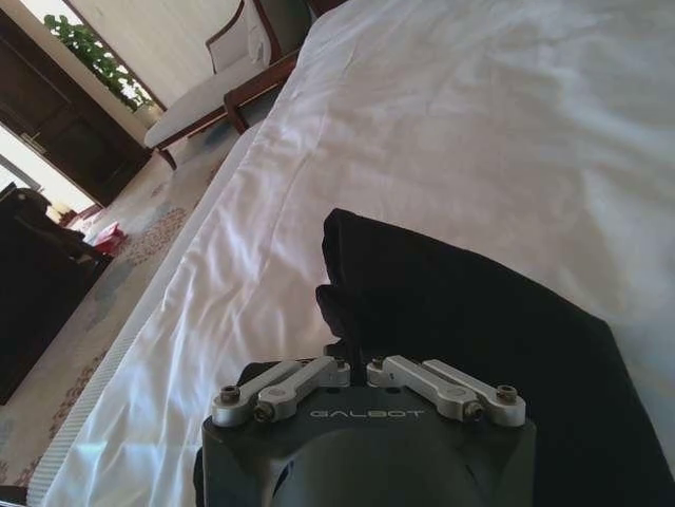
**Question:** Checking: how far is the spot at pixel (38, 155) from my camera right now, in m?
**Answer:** Maybe 4.023m.

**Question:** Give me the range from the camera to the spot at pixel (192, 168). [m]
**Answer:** 3.588m from the camera.

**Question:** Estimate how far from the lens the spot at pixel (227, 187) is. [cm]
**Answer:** 90.2cm, roughly.

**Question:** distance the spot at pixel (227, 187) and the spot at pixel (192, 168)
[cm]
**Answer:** 292.8cm or so.

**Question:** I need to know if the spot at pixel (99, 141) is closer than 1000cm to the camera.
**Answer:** yes

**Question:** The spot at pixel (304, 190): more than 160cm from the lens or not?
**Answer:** no

